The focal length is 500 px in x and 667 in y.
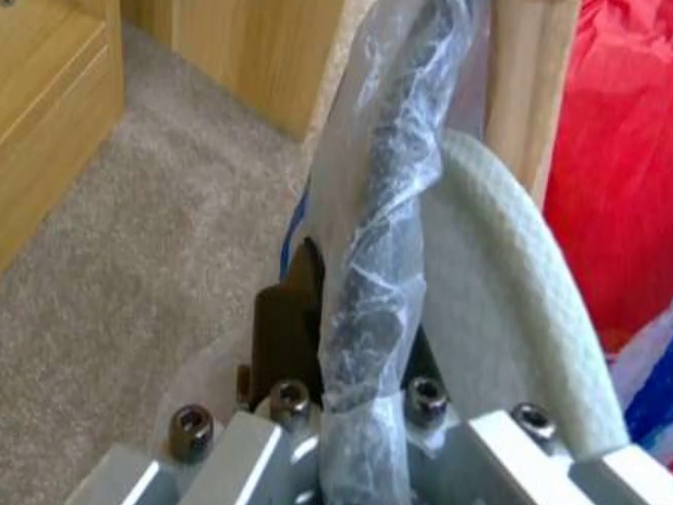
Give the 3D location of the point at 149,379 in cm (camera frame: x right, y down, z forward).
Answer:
(-14.6, 7.4, 36.7)

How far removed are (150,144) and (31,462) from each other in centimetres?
23.9

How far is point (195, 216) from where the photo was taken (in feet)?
1.449

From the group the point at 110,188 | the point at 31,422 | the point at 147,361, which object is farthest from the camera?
the point at 110,188

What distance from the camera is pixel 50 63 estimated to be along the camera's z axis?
1.144 feet

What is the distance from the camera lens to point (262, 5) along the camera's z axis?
44.4cm

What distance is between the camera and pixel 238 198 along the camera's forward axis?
1.529 ft

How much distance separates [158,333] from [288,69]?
22.4 cm

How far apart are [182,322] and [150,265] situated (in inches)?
1.91

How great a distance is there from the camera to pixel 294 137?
0.517 metres

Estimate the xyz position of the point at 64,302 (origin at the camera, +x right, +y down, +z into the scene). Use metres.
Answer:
(-0.218, 0.030, 0.369)

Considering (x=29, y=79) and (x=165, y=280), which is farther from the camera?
(x=165, y=280)

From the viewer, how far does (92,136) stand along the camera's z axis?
1.376ft

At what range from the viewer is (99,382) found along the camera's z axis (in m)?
0.353

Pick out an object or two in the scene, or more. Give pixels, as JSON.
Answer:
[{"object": "red wrapper", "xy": [635, 115]}, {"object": "wooden stick", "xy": [540, 36]}]

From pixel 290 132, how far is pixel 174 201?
0.458 feet

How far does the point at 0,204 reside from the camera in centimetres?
33.1

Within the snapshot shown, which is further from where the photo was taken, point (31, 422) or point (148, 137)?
point (148, 137)
